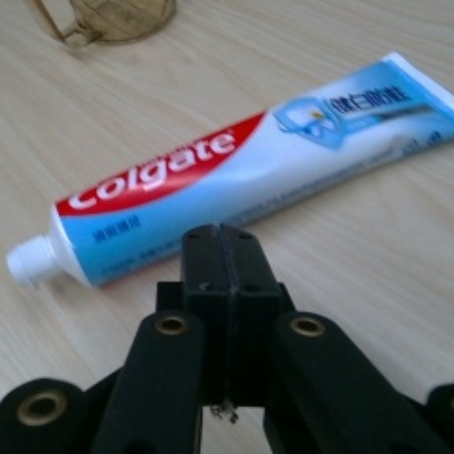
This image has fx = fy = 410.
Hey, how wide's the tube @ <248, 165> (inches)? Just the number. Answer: 1.6
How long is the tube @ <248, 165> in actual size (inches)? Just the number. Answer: 8.1
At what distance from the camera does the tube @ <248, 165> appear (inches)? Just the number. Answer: 6.4
